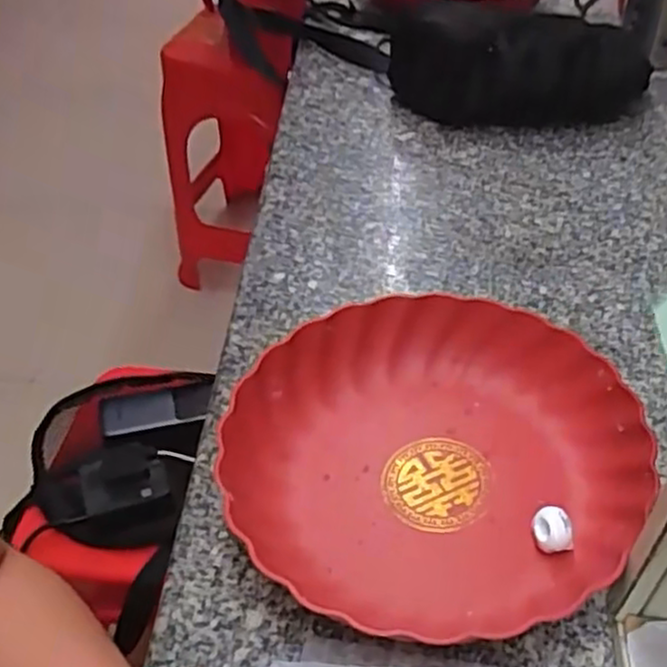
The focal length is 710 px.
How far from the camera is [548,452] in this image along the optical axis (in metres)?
0.44

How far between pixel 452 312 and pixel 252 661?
10.24 inches

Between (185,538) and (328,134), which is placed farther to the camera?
(328,134)

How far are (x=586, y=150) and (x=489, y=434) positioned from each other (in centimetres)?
39.3

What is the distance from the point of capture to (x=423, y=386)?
19.67 inches

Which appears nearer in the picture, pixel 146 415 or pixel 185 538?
pixel 185 538

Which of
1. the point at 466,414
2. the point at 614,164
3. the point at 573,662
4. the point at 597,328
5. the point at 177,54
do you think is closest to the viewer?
the point at 573,662

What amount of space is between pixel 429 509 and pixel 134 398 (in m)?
0.47

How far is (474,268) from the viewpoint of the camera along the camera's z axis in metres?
0.60

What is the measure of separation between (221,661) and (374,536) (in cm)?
10.8

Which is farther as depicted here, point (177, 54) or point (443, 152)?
point (177, 54)

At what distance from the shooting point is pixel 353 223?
2.145ft

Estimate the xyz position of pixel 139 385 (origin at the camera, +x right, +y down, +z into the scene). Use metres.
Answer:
(-0.204, 0.063, 0.810)

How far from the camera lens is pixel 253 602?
383mm

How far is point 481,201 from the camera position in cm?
67.0

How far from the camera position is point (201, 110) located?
1.70 m

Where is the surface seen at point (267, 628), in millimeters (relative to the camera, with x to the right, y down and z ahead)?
(-36, 159, 371)

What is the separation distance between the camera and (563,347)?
45.8 cm

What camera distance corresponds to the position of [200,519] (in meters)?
0.43

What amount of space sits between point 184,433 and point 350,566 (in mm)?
410

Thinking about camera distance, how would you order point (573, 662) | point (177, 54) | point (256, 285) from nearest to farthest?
1. point (573, 662)
2. point (256, 285)
3. point (177, 54)

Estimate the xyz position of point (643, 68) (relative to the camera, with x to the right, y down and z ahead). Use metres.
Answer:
(0.327, -0.273, 0.774)

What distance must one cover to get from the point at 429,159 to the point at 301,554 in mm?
451
